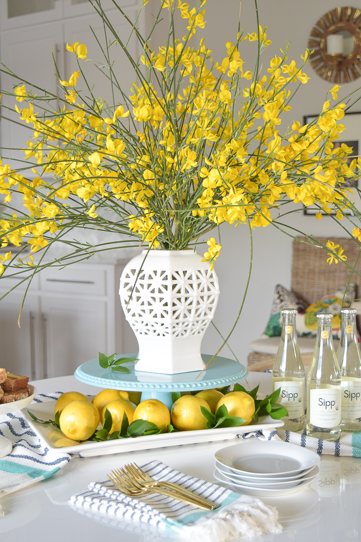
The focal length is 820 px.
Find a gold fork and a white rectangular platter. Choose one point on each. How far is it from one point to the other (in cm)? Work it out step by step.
Gold fork: at (142, 490), depth ≈ 126.3 cm
White rectangular platter: at (136, 442), depth ≈ 138.9 cm
Difference in the image plane ≈ 5.0 cm
Depth difference = 138.9 - 126.3 = 12.6 cm
Straight-line distance = sqrt(difference in the image plane^2 + depth difference^2) = sqrt(5.0^2 + 12.6^2) = 13.6 cm
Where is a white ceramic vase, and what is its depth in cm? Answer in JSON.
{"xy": [169, 308], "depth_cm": 150.4}
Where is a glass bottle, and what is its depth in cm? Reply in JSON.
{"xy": [323, 385], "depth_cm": 149.2}
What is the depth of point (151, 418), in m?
1.423
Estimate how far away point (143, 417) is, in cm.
142.6
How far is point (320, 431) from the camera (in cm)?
147.6
